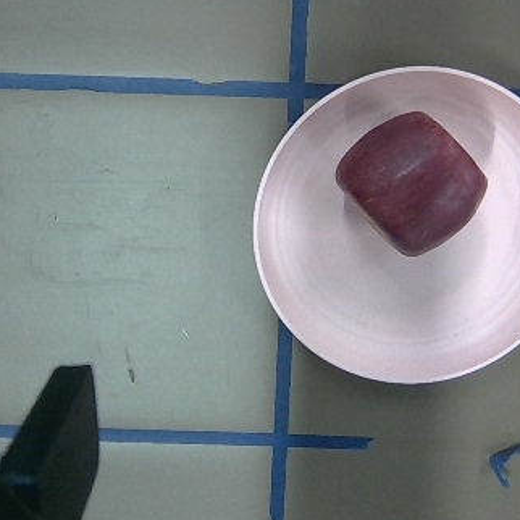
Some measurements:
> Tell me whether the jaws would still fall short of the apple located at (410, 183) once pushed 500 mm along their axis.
No.
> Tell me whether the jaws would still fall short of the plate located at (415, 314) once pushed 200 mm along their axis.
Yes.
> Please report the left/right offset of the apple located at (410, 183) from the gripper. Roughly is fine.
Right by 60 mm.
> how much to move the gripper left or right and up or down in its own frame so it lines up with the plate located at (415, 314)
Right by 78 mm, down by 103 mm.
